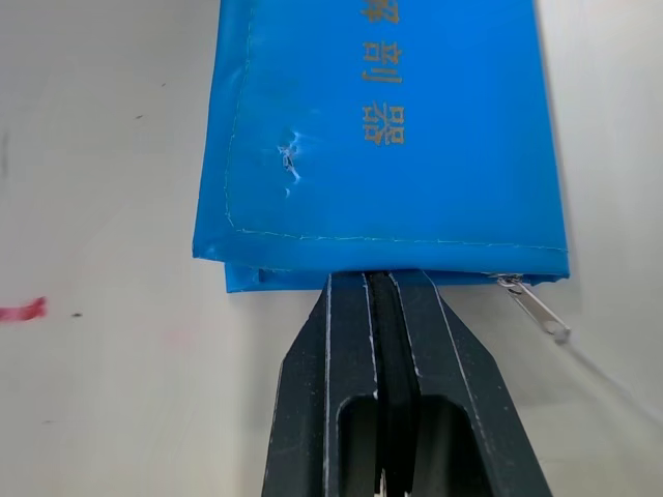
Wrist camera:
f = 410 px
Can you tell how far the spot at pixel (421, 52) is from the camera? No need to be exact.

Approximately 4 in

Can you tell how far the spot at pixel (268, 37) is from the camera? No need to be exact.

Approximately 4 in

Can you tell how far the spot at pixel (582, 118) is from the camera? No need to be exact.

Approximately 5 in

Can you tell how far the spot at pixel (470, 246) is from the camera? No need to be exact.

Approximately 4 in

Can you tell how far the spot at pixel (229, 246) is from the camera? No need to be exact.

Approximately 3 in

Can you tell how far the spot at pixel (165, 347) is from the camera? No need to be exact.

Approximately 4 in

